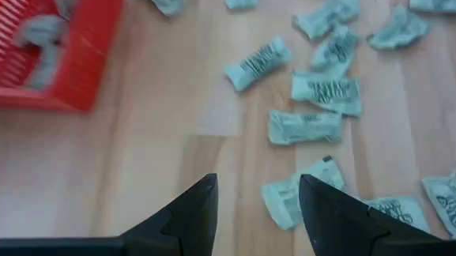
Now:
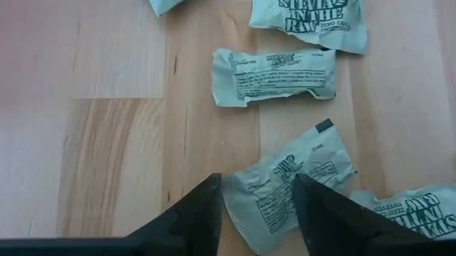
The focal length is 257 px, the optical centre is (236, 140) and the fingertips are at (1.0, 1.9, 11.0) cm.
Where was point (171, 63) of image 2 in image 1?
[243, 117]
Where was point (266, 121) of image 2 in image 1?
[299, 153]
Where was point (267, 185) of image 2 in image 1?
[296, 191]
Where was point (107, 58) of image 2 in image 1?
[206, 112]
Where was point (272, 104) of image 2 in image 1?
[303, 144]
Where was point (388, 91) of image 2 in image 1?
[374, 138]
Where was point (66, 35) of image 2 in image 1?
[185, 98]
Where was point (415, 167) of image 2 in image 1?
[389, 185]
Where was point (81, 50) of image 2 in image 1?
[192, 107]
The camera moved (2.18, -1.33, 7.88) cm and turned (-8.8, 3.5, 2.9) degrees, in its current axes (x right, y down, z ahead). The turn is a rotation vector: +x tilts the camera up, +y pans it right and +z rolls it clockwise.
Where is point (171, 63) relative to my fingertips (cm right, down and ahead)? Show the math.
In image 1: (243, 117)
Lens distortion: small
Without the rotation = (243, 117) rotated by (8.8, -3.5, -2.9) degrees = (225, 76)
Disparity in x = 225 - 171 = 54 px
Pixels from centre = 225 - 236 = -11 px
Depth = (focal length * move right - pixels from centre * move ahead) / disparity = (257 * 2.18 - (-11) * 7.88) / 54 = (560.26 - (-86.68)) / 54 = 646.94 / 54 = 12.0 cm
Right of the camera = (x - centre x) * depth / focal length = (171 - 236) * 12.0 / 257 = -3.0 cm
Down from the camera = (y - centre y) * depth / focal length = (63 - 140) * 12.0 / 257 = -3.6 cm
From the fingertips = (right, down, depth) - fingertips = (-3.0, -3.6, 12.0) - (1.0, 1.9, 11.0) = (-4.0, -5.5, 1.0) cm
Between the fingers? no
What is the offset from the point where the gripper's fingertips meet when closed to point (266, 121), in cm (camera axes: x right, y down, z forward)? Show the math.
In image 1: (299, 153)
Lens distortion: small, but the point shifts too little to triangulate reliably
Depth by eye ≈ 11.5 cm
Right of the camera = (x - centre x) * depth / focal length = (266 - 236) * 11.5 / 257 = 1.3 cm
Down from the camera = (y - centre y) * depth / focal length = (121 - 140) * 11.5 / 257 = -0.9 cm
From the fingertips = (right, down, depth) - fingertips = (1.3, -0.9, 11.5) - (1.0, 1.9, 11.0) = (0.3, -2.8, 0.5) cm
Between the fingers? no
